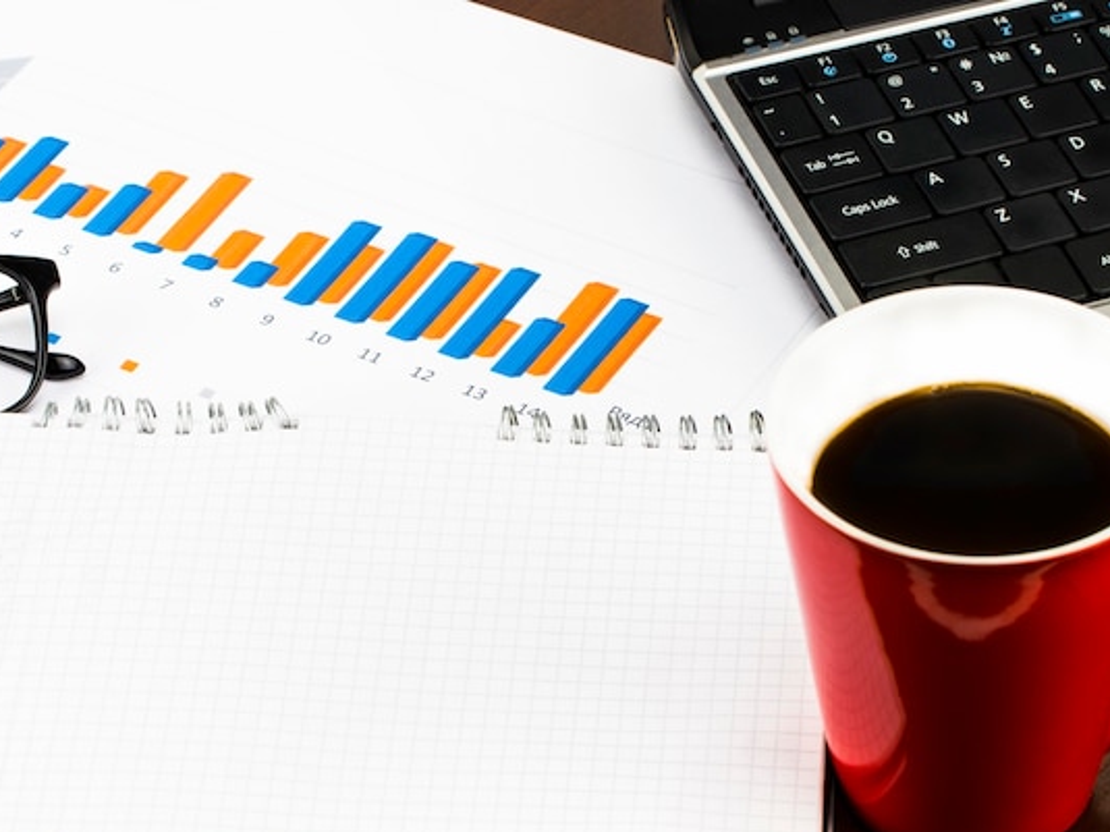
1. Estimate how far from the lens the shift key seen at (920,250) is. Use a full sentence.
The shift key seen at (920,250) has a depth from the camera of 68.0 centimetres.
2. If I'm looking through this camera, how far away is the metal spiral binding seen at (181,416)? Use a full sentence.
The depth of the metal spiral binding seen at (181,416) is 64.6 centimetres.
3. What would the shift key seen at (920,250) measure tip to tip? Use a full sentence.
Lengthwise, the shift key seen at (920,250) comes in at around 3.6 centimetres.
